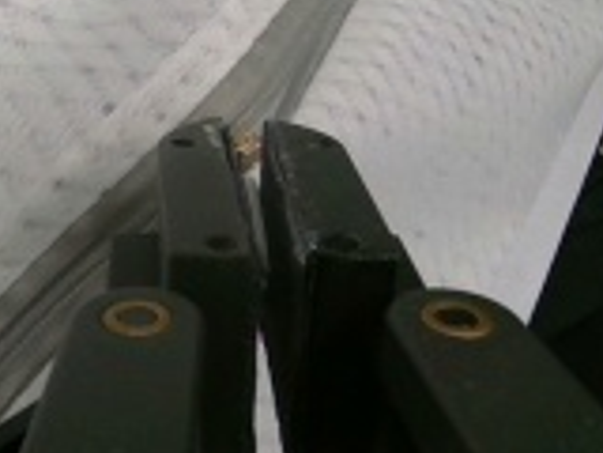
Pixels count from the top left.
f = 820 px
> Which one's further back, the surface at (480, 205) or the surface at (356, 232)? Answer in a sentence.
Looking at the surface at (480, 205) and the surface at (356, 232), the one further back is the surface at (480, 205).
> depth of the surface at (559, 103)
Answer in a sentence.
The surface at (559, 103) sits 0.221 meters from the camera.
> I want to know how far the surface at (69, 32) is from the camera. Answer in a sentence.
Looking through the camera, the surface at (69, 32) is about 0.139 meters away.
